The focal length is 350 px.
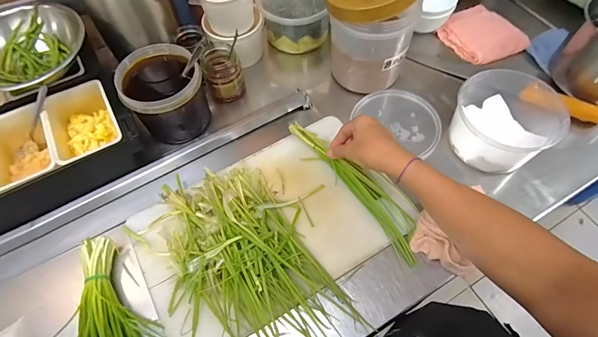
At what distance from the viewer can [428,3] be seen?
703 mm

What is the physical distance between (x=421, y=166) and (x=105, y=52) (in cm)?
61.0

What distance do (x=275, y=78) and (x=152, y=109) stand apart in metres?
0.314

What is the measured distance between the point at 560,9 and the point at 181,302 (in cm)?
90.3

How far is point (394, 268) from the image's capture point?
473 millimetres

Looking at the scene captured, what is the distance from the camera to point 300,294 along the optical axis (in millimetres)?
438

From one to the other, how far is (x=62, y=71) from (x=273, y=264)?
1.378 feet

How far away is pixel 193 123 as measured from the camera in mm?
582

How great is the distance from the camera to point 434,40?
0.689 m

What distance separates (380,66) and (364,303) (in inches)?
14.42

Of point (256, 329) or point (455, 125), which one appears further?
point (455, 125)

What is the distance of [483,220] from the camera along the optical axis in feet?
1.175

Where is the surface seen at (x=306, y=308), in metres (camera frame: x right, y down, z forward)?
(0.010, 0.176, 0.435)

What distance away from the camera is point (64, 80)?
51.5 cm

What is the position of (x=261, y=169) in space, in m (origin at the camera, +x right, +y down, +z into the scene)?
(-0.059, 0.001, 0.544)

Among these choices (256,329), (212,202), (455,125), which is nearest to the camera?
(256,329)

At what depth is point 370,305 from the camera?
17.76 inches

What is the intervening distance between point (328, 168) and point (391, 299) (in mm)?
205

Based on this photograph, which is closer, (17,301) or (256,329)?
(256,329)

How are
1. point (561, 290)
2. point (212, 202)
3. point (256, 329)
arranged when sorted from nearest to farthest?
point (561, 290) → point (256, 329) → point (212, 202)

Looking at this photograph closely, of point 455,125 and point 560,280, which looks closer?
point 560,280

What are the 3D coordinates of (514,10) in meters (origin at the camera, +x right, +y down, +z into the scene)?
(0.476, -0.349, 0.763)

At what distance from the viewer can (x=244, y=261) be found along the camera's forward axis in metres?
0.446
